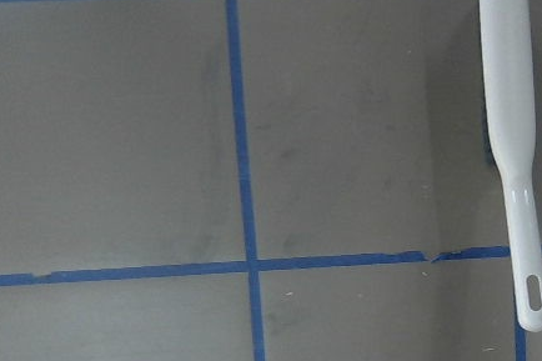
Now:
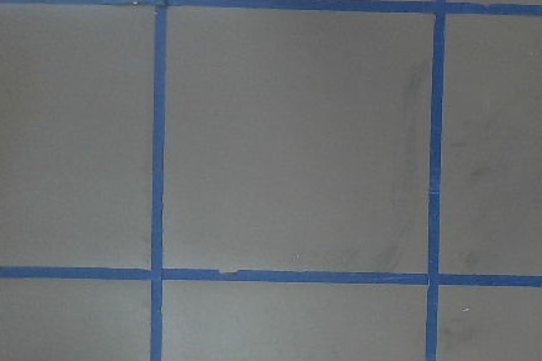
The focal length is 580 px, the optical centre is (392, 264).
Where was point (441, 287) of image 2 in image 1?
[261, 273]
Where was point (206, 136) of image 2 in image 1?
[3, 139]
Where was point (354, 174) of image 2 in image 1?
[159, 165]
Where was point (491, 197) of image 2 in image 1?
[303, 179]
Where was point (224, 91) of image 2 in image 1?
[16, 91]
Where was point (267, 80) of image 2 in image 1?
[60, 76]
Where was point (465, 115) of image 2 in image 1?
[267, 97]
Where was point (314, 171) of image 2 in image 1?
[118, 166]
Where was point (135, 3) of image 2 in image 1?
out of view
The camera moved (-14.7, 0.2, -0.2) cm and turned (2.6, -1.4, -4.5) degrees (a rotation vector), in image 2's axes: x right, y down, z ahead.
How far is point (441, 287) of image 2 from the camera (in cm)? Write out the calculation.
In image 1: (261, 273)
Lens distortion: small
Without the rotation = (261, 273) rotated by (-2.6, 1.4, 4.5) degrees = (274, 289)
Shift in x = 274 - 441 = -167 px
Pixels from centre = 274 - 392 = -118 px
Depth = (focal length * move right - pixels from centre * move ahead) / shift = (580 * (-14.7) - (-118) * (-0.2)) / (-167) = (-8526 - 23.6) / (-167) = -8549.6 / (-167) = 51.2 cm
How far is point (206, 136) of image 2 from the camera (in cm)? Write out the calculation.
In image 1: (3, 139)
Lens distortion: small
Without the rotation = (3, 139) rotated by (-2.6, 1.4, 4.5) degrees = (36, 139)
Shift in x = 36 - 206 = -170 px
Pixels from centre = 36 - 392 = -356 px
Depth = (focal length * move right - pixels from centre * move ahead) / shift = (580 * (-14.7) - (-356) * (-0.2)) / (-170) = (-8526 - 71.2) / (-170) = -8597.2 / (-170) = 50.6 cm
